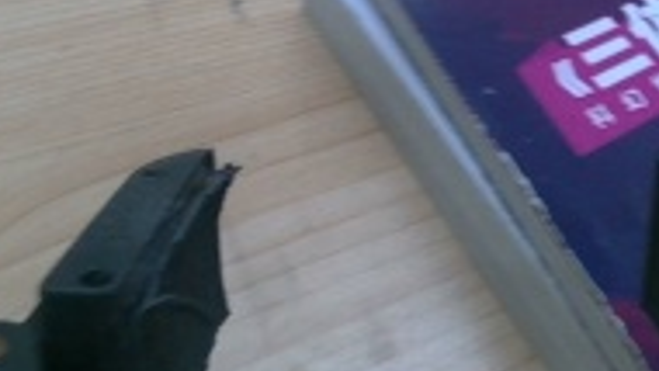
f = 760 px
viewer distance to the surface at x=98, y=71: 7in
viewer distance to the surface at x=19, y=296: 6in
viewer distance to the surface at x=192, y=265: 3in
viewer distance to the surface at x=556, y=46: 6in
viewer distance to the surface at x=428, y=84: 6in
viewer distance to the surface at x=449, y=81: 6in
